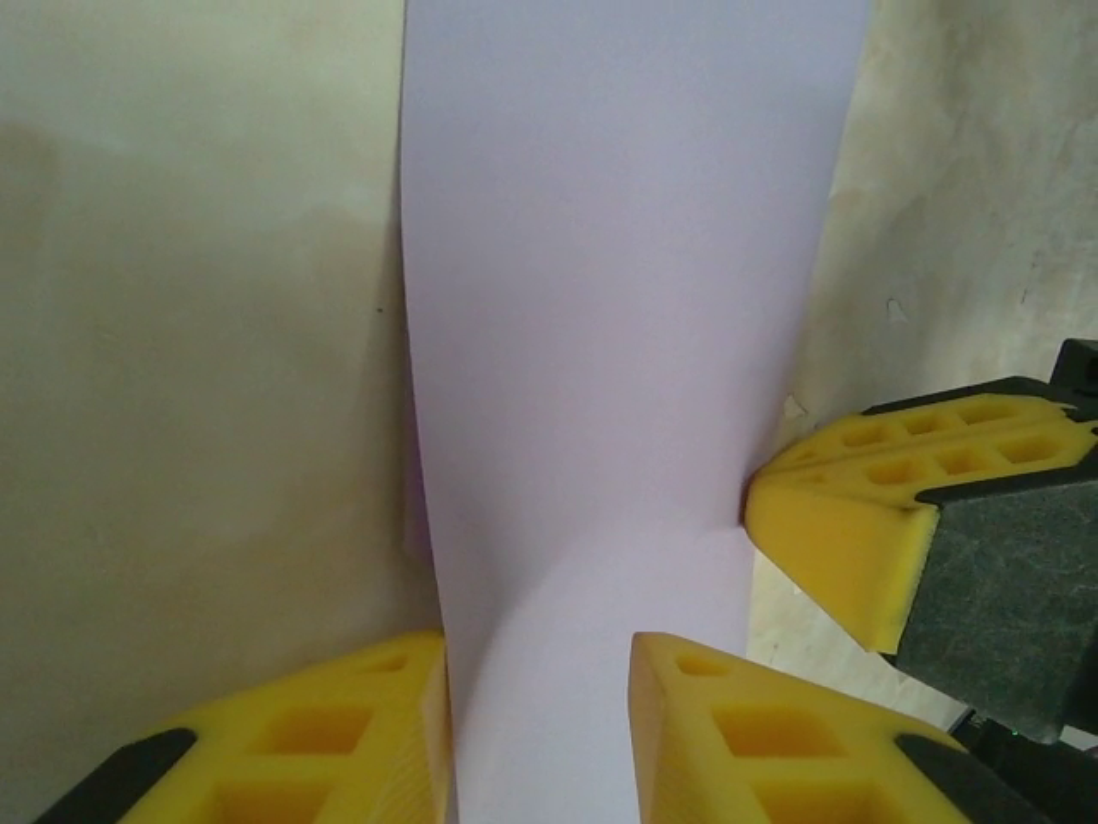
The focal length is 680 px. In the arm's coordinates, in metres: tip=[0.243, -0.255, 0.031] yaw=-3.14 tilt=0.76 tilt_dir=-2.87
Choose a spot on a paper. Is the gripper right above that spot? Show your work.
Paper: at (618, 309)
Where the gripper would land: (469, 614)
Offset right in the image ~ 0.030 m
Offset up in the image ~ 0.046 m
Image right, in the arm's axes = (cos(yaw), sin(yaw)) = (cos(-3.14), sin(-3.14)) = (-1.000, -0.002)
Image up, in the arm's axes = (-sin(yaw), cos(yaw)) = (0.002, -1.000)
Move = offset right * image right + offset up * image up = 0.030 * (-1.000, -0.002) + 0.046 * (0.002, -1.000) = (-0.030, -0.046) m
Goal = tip + move = (0.243, -0.255) + (-0.030, -0.046) = (0.213, -0.301) m
Length of the move = sqrt((-0.030)**2 + (-0.046)**2) = 0.055 m
Lined up (within 0.02 m)? 0.055 >= 0.02, so no
